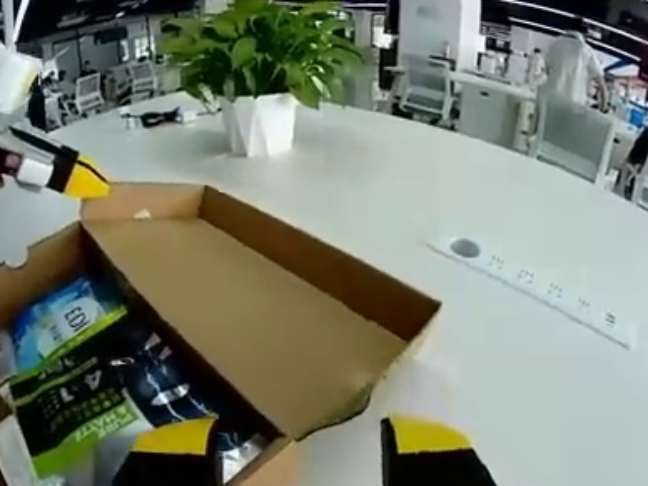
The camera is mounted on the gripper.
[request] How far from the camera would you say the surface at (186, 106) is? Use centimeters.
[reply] The camera is 118.5 cm from the surface at (186, 106).
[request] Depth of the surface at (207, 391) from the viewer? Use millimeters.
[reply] Roughly 177 mm.
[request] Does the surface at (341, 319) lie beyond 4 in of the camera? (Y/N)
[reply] Y
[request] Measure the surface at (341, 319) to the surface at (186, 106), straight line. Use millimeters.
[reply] Looks like 1200 mm.
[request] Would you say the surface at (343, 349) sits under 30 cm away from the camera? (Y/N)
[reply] Y
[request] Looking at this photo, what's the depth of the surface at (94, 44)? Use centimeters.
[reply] Close to 483.1 cm.
